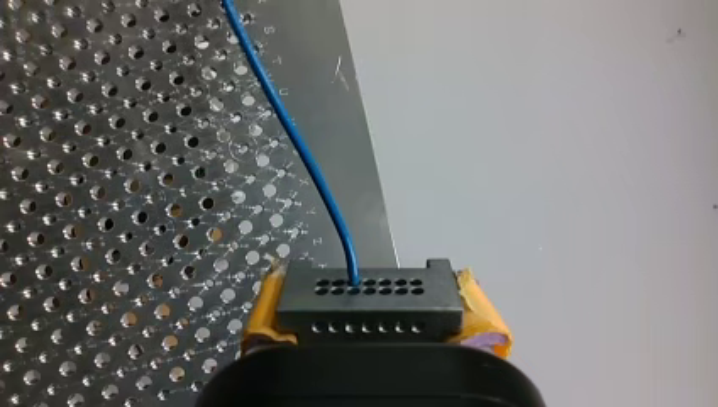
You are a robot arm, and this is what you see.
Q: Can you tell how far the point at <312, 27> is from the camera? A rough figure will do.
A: About 33 centimeters from the camera.
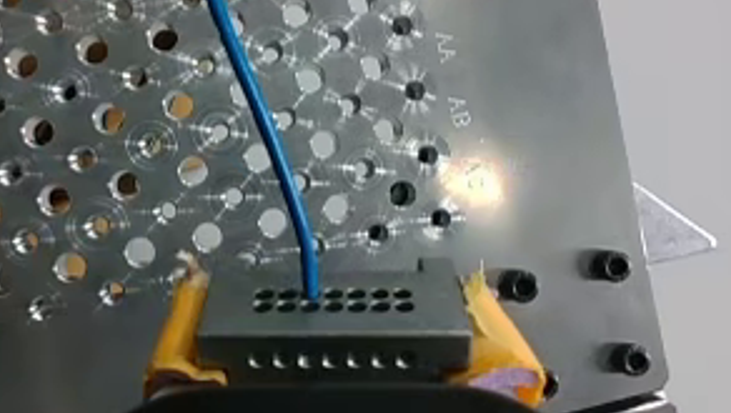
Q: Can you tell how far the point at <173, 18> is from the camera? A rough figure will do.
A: About 22 centimeters from the camera.
